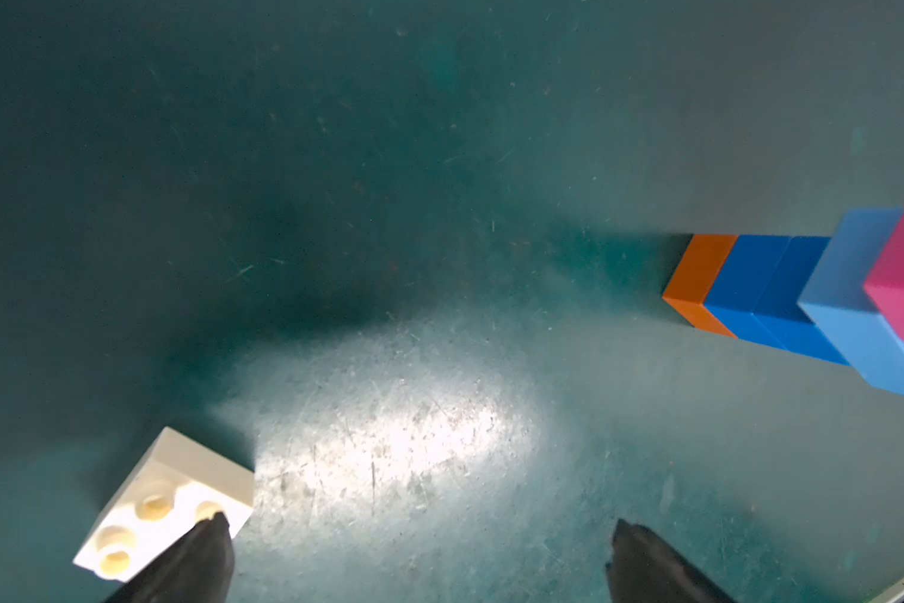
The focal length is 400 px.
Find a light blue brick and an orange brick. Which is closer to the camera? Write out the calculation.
Light blue brick: at (861, 309), depth ≈ 10.6 cm
Orange brick: at (699, 280), depth ≈ 16.5 cm
Depths: 10.6 < 16.5
Closer: light blue brick
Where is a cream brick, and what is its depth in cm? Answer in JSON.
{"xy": [170, 502], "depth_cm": 10.6}
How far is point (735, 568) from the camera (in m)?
0.24
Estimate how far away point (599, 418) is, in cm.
18.0
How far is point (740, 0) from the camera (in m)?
0.16
